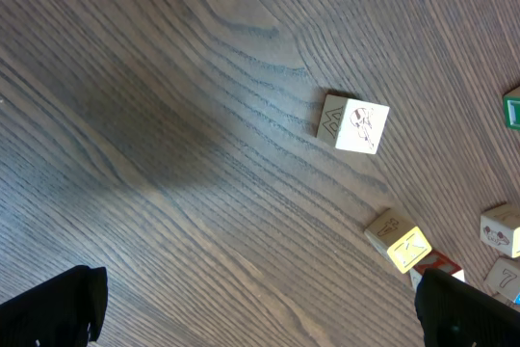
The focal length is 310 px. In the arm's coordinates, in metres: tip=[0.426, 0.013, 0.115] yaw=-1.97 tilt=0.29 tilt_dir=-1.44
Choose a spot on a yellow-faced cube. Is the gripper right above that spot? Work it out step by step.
Yellow-faced cube: at (395, 235)
Going straight down, the gripper lands at: (202, 170)
Error right in the picture: about 0.136 m
Error up in the picture: about -0.050 m
Picture right, in the arm's axes = (cos(yaw), sin(yaw)) = (cos(-1.97), sin(-1.97)) = (-0.389, -0.921)
Picture up, in the arm's axes = (-sin(yaw), cos(yaw)) = (0.921, -0.389)
Move = error right * picture right + error up * picture up = 0.136 * (-0.389, -0.921) + (-0.050) * (0.921, -0.389) = (-0.099, -0.106) m
Target = tip + move = (0.426, 0.013) + (-0.099, -0.106) = (0.327, -0.093) m
Length of the move = sqrt((-0.099)^2 + (-0.106)^2) = 0.145 m
Lined up (within 0.02 m)? 0.145 >= 0.02, so no
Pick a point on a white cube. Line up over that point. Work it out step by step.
White cube: at (351, 124)
Going straight down, the gripper lands at: (202, 170)
Error right in the picture: about 0.087 m
Error up in the picture: about 0.032 m
Picture right, in the arm's axes = (cos(yaw), sin(yaw)) = (cos(-1.97), sin(-1.97)) = (-0.389, -0.921)
Picture up, in the arm's axes = (-sin(yaw), cos(yaw)) = (0.921, -0.389)
Move = error right * picture right + error up * picture up = 0.087 * (-0.389, -0.921) + 0.032 * (0.921, -0.389) = (-0.004, -0.093) m
Target = tip + move = (0.426, 0.013) + (-0.004, -0.093) = (0.422, -0.080) m
Length of the move = sqrt((-0.004)^2 + (-0.093)^2) = 0.093 m
Lined up already (within 0.02 m)? 0.093 >= 0.02, so no
